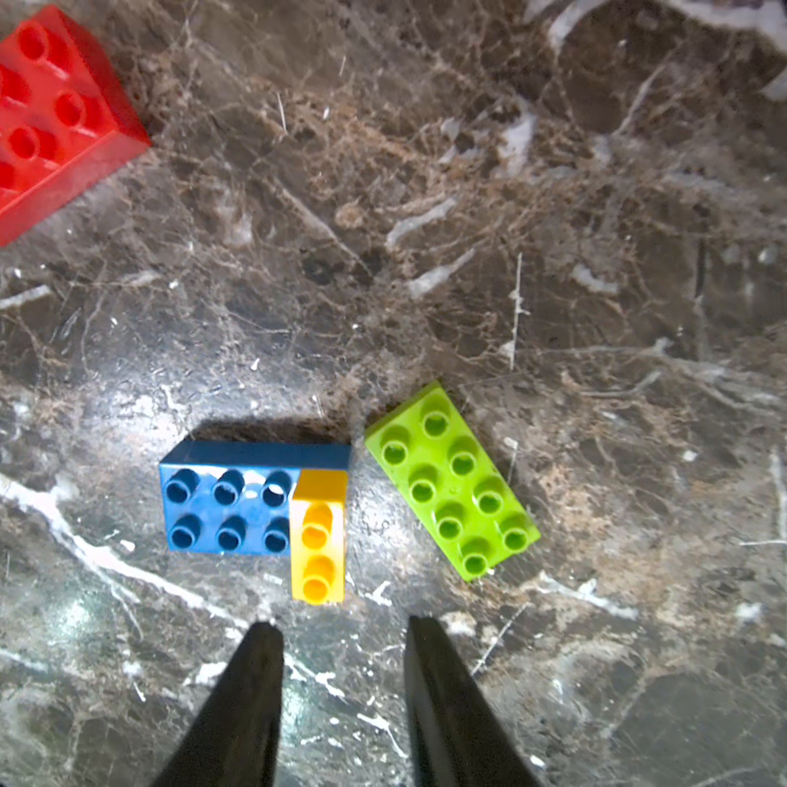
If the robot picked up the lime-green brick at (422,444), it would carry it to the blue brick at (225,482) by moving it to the left in the frame.
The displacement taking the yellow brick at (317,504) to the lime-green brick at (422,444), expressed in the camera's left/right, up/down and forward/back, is 3.4 cm to the right, 1.3 cm up and 2.4 cm forward.
